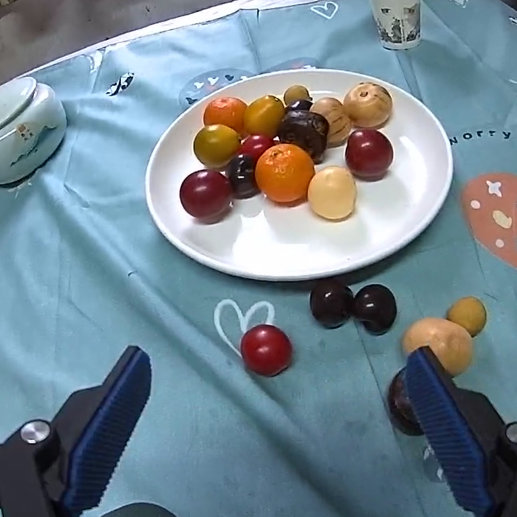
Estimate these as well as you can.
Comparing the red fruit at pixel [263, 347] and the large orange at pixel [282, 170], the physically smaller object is the red fruit.
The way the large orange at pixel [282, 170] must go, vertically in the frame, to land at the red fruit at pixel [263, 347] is down.
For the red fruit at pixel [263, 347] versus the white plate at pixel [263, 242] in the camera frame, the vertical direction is down.
